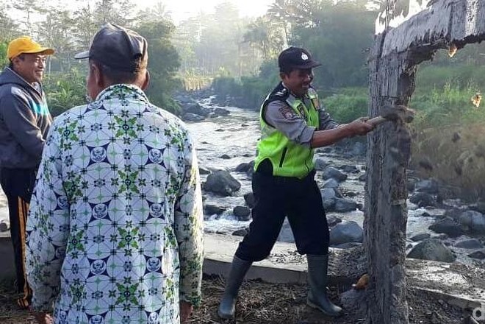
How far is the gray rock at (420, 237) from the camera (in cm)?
970.3
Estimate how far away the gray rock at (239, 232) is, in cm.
918.0
